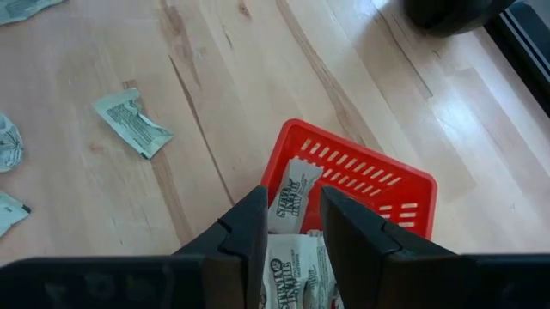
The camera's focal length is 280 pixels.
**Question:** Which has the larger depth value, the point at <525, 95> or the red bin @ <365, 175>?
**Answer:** The farther one is the point at <525, 95>.

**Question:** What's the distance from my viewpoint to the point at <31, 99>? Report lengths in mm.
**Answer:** Close to 205 millimetres.

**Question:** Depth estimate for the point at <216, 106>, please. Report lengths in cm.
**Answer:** Around 23 centimetres.

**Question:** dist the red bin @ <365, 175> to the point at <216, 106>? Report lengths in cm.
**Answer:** 13 centimetres

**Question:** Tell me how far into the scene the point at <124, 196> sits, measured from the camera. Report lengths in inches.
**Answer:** 8 inches.

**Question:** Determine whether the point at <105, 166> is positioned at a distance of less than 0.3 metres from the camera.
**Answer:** yep

